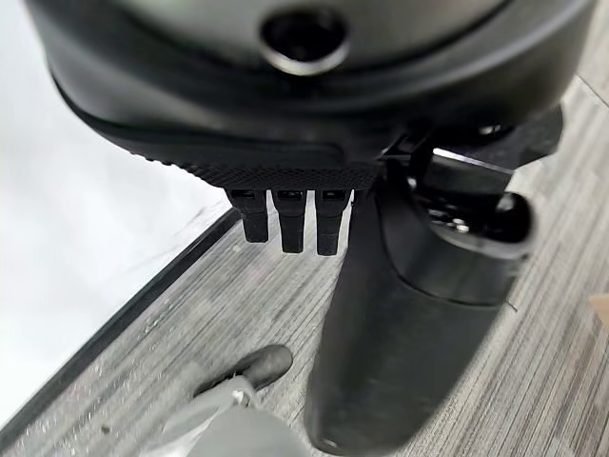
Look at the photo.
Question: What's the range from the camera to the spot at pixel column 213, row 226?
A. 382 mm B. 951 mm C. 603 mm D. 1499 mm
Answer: C.

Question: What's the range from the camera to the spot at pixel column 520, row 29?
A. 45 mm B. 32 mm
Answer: A.

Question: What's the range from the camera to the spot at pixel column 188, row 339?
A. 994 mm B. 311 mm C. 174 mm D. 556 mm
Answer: D.

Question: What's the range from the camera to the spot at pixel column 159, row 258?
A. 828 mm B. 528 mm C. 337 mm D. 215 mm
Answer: B.

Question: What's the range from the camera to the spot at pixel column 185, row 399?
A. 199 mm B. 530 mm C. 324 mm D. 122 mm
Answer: B.

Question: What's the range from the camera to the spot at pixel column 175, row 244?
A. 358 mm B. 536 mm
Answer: B.

